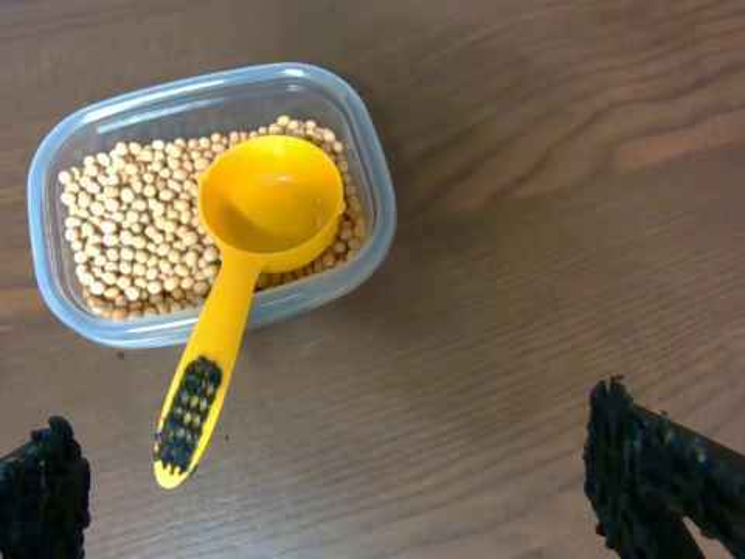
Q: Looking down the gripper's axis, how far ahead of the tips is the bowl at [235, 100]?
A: Approx. 18.8 cm.
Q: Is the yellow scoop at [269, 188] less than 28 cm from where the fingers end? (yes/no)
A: Yes.
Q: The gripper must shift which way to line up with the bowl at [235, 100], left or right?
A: Looks like left.
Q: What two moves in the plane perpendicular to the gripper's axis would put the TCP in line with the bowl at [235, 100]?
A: You'd move 4.2 cm left and 4.8 cm up.
